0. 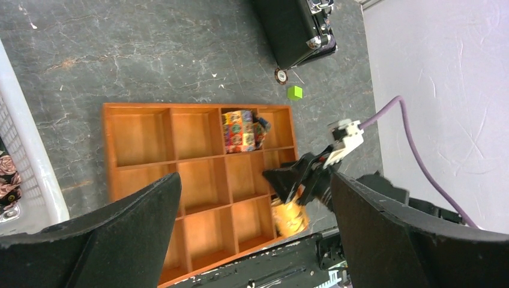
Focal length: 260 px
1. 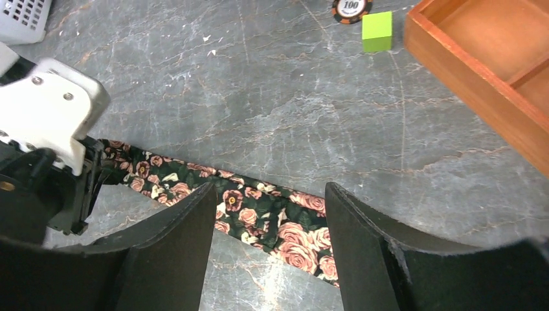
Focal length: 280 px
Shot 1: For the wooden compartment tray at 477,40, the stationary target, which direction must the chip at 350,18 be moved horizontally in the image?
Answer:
Right.
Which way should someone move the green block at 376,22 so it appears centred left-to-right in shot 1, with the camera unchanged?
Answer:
Left.
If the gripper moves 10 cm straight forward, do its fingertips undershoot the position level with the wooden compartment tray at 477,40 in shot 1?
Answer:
Yes.
